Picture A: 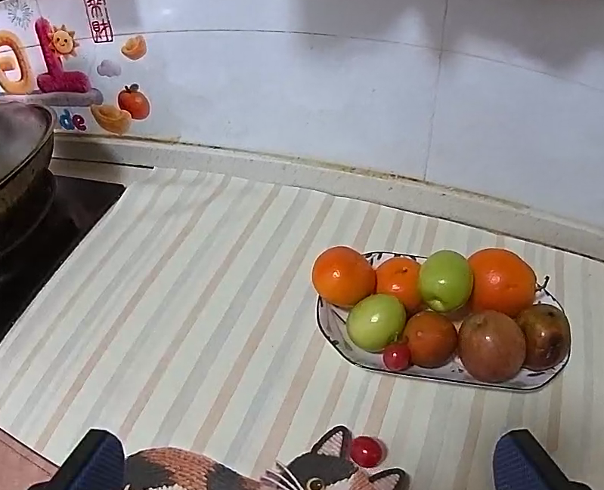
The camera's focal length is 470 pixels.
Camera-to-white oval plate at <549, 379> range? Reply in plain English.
396 mm from the camera.
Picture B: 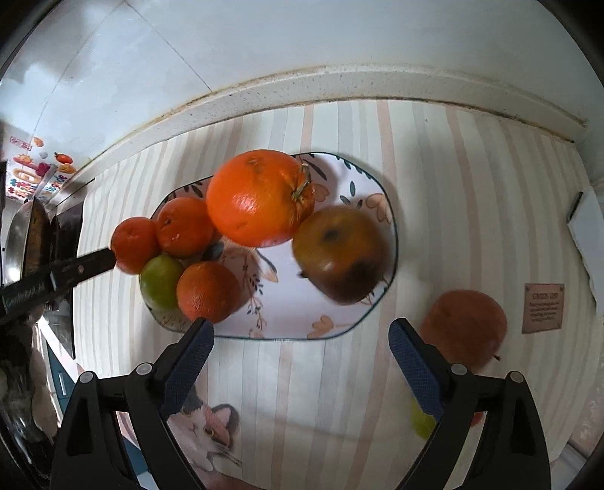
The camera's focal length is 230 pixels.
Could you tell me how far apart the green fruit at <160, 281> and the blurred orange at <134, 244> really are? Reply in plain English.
About 52 mm.
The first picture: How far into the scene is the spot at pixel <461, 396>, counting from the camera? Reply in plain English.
419 mm, roughly.
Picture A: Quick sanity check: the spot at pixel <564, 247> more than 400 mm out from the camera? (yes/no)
Yes.
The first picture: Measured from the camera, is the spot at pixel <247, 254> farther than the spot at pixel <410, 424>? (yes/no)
Yes.
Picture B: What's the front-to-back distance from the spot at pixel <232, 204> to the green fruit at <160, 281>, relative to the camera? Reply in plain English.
The green fruit at <160, 281> is farther by 36 mm.
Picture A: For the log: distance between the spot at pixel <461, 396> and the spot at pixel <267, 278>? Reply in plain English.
258 mm or so.
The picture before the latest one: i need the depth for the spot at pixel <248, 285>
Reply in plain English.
The camera is 536 mm from the spot at pixel <248, 285>.
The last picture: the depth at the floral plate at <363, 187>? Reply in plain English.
Roughly 181 mm.
